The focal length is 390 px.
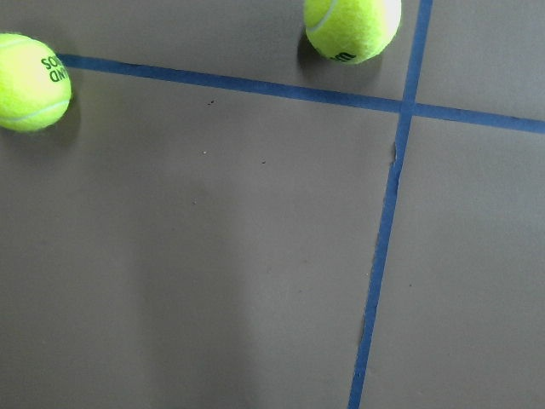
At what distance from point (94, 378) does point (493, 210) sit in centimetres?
37.8

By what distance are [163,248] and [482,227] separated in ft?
0.889

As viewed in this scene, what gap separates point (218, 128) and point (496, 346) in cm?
30.5

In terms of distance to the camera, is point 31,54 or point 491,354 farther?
point 491,354

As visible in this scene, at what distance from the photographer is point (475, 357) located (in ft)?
1.130

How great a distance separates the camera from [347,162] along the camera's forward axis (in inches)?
12.84

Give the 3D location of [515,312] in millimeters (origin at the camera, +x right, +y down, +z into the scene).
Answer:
(209, 94, 339)

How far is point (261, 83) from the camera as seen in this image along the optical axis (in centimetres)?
32.0

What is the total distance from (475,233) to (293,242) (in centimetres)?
15.4

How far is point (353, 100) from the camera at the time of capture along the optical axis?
0.320 m

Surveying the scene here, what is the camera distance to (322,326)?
0.343 meters

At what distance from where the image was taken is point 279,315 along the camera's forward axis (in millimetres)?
343

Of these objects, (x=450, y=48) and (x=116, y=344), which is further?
(x=116, y=344)

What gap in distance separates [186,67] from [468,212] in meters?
0.262

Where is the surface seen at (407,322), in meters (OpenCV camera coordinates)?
(0.116, 0.103, 0.341)

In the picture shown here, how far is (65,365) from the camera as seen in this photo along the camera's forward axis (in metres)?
0.352

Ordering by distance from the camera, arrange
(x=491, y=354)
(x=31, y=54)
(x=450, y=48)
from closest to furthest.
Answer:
(x=31, y=54) < (x=450, y=48) < (x=491, y=354)

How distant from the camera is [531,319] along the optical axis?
340mm

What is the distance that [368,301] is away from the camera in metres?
0.340

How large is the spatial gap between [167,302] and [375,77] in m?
0.257

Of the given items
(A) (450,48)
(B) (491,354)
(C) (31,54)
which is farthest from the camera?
(B) (491,354)

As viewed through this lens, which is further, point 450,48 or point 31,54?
point 450,48

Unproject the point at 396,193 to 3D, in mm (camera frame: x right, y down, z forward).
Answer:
(103, -8, 329)
